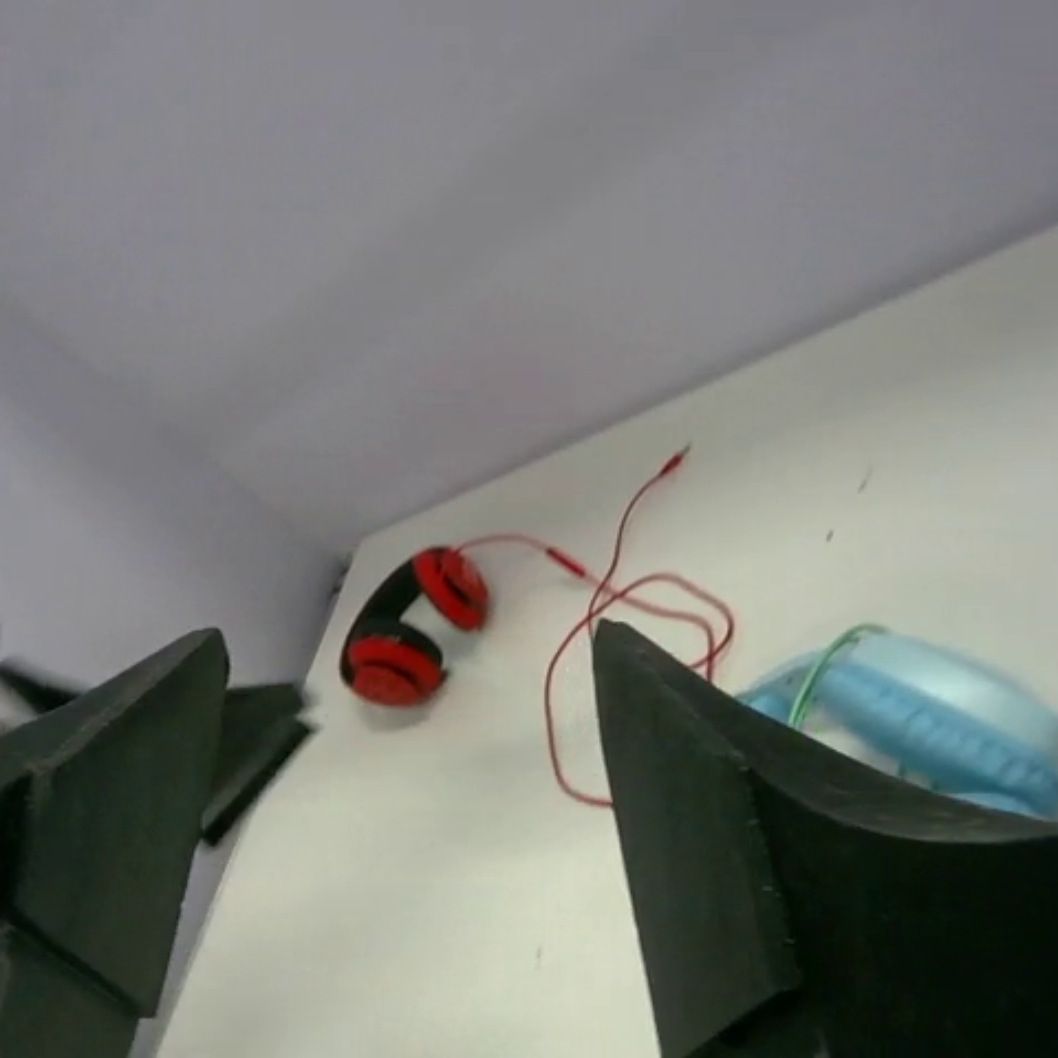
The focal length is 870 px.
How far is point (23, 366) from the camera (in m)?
0.952
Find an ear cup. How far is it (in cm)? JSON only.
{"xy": [450, 583], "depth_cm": 77.8}
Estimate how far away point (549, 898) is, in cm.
57.4
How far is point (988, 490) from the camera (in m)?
0.521
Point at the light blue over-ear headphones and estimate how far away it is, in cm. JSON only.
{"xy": [959, 726], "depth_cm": 36.5}
